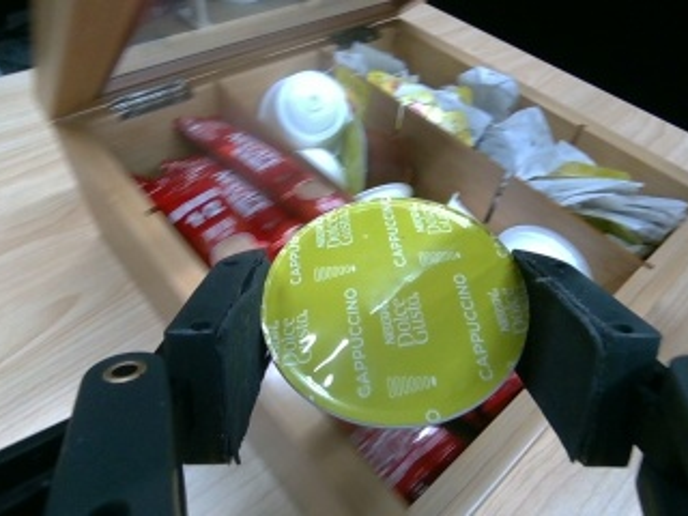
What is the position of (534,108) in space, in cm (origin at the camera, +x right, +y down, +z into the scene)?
(10.4, -8.2, 25.5)

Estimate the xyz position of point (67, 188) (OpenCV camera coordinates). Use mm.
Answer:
(-171, -43, 286)

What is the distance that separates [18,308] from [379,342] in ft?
0.744

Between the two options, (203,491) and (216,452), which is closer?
(216,452)

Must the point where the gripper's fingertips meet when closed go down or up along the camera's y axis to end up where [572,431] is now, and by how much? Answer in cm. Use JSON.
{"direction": "down", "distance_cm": 1.9}

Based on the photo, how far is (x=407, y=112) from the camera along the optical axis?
0.246 m

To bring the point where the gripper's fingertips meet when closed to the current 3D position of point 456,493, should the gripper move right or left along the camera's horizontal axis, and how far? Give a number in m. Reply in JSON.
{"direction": "right", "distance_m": 0.021}

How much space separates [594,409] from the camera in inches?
2.65

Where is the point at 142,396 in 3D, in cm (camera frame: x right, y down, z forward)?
(-2.6, 1.8, 6.1)

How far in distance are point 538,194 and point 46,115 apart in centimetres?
22.5

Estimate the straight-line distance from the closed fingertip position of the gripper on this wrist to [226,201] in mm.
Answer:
94

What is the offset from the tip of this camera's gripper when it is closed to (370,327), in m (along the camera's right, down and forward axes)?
(-0.005, 0.004, -0.036)

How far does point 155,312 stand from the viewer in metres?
0.235

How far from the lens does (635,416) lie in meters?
0.063

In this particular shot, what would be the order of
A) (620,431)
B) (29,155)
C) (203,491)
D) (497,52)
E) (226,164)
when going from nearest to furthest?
1. (620,431)
2. (203,491)
3. (226,164)
4. (29,155)
5. (497,52)

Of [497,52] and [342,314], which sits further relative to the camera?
[497,52]

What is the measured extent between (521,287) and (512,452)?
2.77 inches

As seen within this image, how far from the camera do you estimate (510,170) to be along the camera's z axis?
0.234 meters

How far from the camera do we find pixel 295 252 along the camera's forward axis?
0.089m

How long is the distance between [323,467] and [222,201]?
0.346 ft

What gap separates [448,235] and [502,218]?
0.153 m

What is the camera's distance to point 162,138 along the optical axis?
235mm

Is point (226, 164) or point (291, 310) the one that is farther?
point (226, 164)

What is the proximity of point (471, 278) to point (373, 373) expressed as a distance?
0.025 m

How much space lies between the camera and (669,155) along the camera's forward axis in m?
0.374

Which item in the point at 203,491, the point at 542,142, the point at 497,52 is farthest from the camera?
the point at 497,52

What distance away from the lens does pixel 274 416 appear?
5.26 inches
